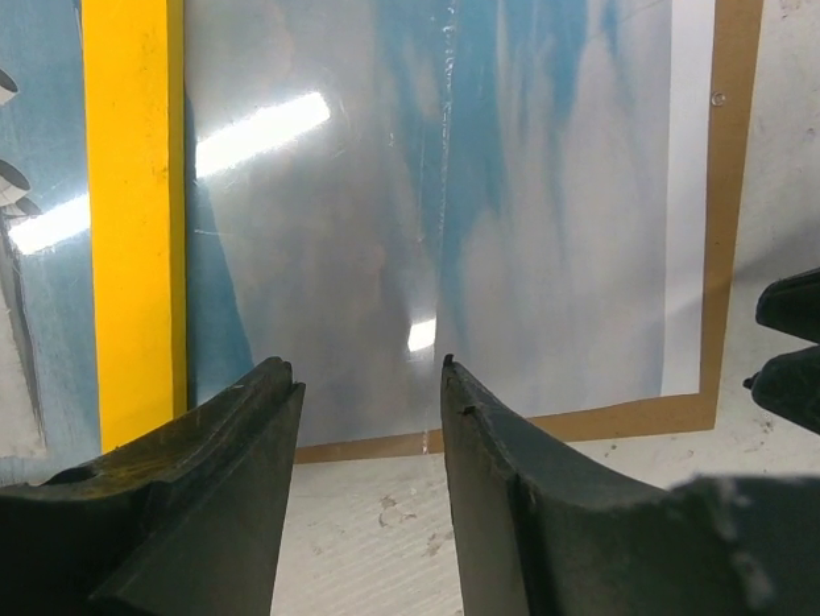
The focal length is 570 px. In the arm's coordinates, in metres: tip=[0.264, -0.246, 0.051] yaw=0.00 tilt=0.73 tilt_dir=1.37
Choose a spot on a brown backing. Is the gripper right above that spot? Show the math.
Brown backing: at (673, 414)
Spot straight below the gripper: (350, 339)
Gap right in the picture ≈ 0.121 m
Gap up in the picture ≈ -0.033 m
Picture right, in the arm's axes = (cos(yaw), sin(yaw)) = (cos(0.00), sin(0.00)) = (1.000, 0.000)
Picture up, in the arm's axes = (-sin(yaw), cos(yaw)) = (0.000, 1.000)
Move = gap right · picture right + gap up · picture up = 0.121 · (1.000, 0.000) + (-0.033) · (0.000, 1.000) = (0.121, -0.033) m
Target = tip + move = (0.264, -0.246) + (0.121, -0.033) = (0.385, -0.279) m
Length of the move = √(0.121² + (-0.033)²) = 0.125 m
Lined up (within 0.02 m)? 0.125 ≥ 0.02, so no
